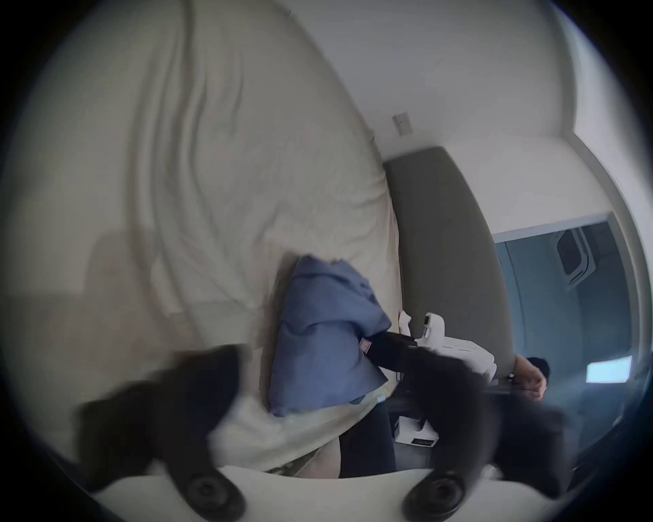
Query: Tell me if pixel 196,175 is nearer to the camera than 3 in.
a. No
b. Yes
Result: a. No
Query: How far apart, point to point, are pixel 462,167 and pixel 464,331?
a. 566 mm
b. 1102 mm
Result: b. 1102 mm
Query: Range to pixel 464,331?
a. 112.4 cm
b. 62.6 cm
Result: b. 62.6 cm
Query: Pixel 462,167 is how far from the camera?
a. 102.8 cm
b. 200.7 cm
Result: a. 102.8 cm
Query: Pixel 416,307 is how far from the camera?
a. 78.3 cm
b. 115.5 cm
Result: a. 78.3 cm
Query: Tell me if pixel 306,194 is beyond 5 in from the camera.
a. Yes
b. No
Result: a. Yes
